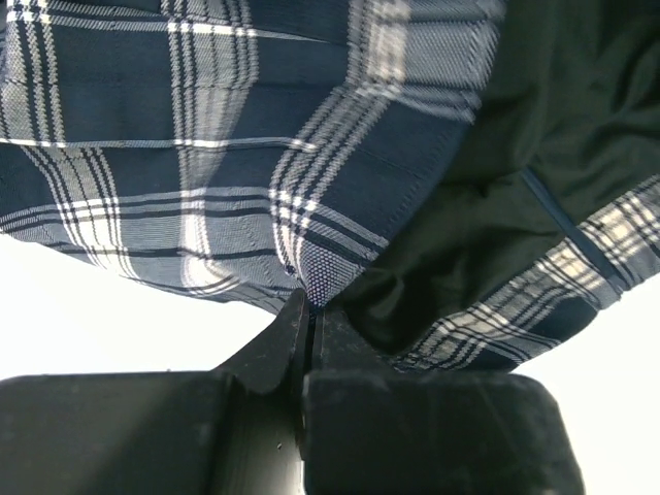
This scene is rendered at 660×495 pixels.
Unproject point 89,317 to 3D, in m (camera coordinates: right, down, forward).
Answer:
(-0.178, 0.047, 0.293)

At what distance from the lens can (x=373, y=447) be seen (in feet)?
0.099

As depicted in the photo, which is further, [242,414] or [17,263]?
[17,263]

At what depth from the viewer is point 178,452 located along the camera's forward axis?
0.030 m

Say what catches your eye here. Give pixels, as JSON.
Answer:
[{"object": "plaid hem", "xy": [237, 155]}]

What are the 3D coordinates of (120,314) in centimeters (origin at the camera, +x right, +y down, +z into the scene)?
(-15.4, 4.4, 29.0)

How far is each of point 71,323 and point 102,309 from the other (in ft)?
0.092

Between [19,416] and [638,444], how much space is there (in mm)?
353

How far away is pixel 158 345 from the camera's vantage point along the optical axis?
29.1 cm

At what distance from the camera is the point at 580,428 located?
27.2 cm

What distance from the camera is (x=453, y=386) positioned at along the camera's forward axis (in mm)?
33

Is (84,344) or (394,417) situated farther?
(84,344)

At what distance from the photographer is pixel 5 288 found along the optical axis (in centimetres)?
29.5

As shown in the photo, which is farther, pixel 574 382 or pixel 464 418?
pixel 574 382

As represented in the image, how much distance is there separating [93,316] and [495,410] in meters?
0.323

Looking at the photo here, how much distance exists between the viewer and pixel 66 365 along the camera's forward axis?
0.991 feet

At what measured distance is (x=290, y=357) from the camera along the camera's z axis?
0.277ft

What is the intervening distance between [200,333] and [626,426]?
0.298 m
